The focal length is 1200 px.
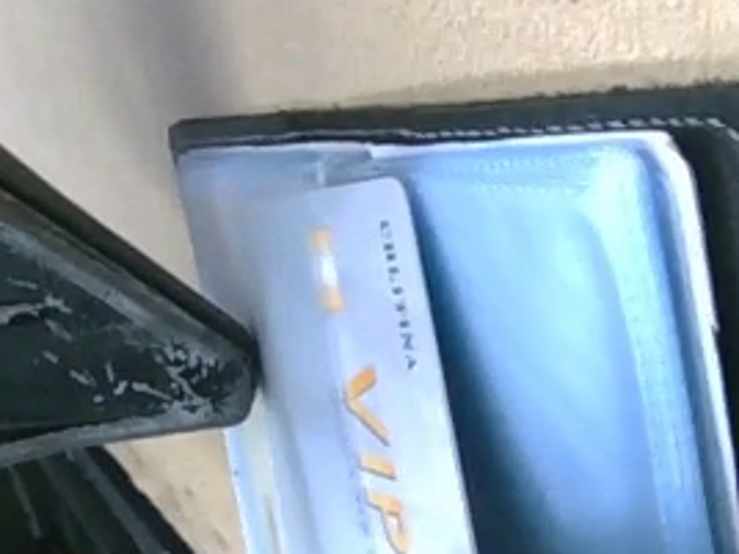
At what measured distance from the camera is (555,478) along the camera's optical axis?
0.422 ft

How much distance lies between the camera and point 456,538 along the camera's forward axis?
146mm

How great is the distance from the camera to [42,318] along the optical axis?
193mm

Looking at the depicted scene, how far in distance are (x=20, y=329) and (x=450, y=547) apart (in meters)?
0.082

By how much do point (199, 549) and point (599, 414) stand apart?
0.233 metres

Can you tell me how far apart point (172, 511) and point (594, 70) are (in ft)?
0.828

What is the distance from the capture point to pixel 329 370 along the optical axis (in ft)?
0.568

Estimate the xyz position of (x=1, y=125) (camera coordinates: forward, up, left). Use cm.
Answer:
(38.2, 4.4, 10.9)

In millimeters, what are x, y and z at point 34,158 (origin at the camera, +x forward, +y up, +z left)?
(356, 32, 92)

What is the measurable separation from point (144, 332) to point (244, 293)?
1.8cm

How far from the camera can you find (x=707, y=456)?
0.352 feet

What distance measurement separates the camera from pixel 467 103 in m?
0.142

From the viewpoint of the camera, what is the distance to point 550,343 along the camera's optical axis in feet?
0.407

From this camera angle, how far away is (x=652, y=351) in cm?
10.9

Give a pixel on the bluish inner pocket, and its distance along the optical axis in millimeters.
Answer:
(580, 376), 121 millimeters
